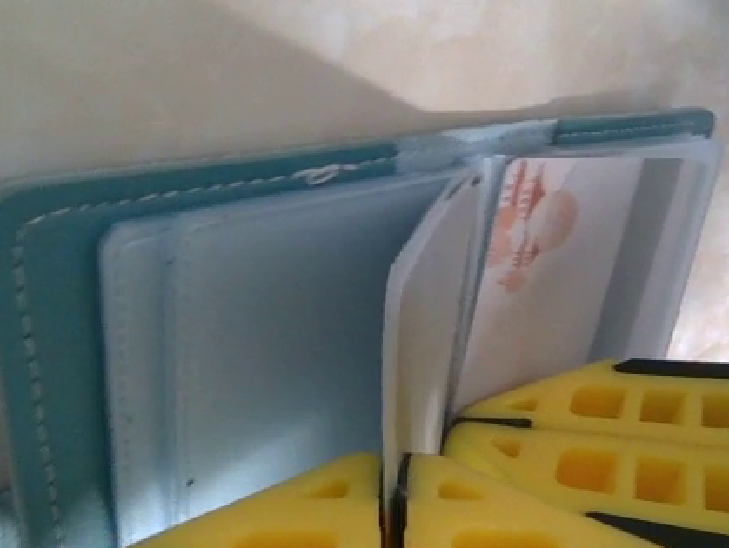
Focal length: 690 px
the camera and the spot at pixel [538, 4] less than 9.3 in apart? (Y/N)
Y
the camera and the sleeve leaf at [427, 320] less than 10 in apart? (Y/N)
Y
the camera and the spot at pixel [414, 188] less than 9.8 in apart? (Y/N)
Y
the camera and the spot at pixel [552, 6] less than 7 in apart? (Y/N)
Y
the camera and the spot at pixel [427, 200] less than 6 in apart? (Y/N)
Y
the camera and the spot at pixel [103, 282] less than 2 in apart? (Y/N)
N
